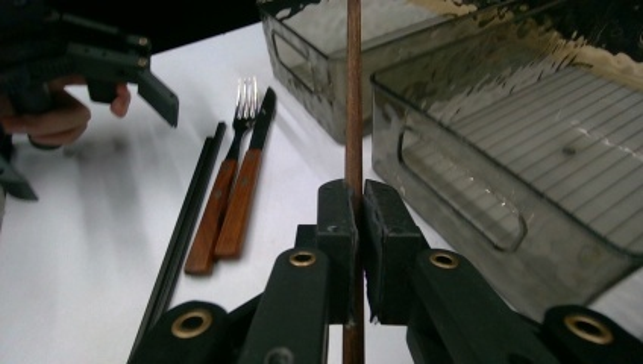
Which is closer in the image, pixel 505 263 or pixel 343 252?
pixel 343 252

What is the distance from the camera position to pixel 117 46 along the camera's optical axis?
0.241 meters

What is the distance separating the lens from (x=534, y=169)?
0.235 meters

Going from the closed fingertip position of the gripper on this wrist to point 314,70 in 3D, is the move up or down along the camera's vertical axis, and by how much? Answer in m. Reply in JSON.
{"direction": "up", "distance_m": 0.091}

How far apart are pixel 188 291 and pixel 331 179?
122 mm

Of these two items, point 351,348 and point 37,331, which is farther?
point 37,331

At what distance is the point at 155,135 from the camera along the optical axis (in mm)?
312

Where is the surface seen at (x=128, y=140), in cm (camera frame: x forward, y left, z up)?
(31.2, 18.3, 4.0)

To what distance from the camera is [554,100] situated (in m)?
0.285

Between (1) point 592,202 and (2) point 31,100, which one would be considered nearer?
(1) point 592,202

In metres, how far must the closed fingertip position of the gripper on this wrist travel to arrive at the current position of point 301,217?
0.119

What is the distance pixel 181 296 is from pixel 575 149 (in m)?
0.292

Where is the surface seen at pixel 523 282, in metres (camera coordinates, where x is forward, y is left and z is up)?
(0.157, -0.097, -0.048)

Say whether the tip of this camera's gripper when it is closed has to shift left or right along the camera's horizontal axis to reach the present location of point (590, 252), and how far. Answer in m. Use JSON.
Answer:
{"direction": "right", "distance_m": 0.089}

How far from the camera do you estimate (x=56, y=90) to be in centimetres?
25.5

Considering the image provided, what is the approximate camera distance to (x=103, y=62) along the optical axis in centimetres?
22.4

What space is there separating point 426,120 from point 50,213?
285mm

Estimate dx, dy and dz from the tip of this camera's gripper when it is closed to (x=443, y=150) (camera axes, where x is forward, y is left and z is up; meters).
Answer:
(0.054, -0.053, 0.022)

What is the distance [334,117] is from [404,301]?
0.202 metres

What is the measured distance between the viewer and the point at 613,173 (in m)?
0.225

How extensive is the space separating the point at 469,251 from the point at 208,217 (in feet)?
0.543

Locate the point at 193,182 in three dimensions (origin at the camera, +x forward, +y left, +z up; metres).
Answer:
(0.257, 0.100, 0.000)

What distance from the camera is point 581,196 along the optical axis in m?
0.215

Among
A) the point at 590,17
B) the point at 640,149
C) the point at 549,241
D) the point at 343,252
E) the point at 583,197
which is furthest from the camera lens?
the point at 590,17

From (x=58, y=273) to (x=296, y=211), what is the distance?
0.535 ft

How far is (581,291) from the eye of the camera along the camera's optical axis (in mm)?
135

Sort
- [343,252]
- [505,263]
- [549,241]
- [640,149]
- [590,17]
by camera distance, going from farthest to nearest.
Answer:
[590,17] > [640,149] > [505,263] > [549,241] > [343,252]
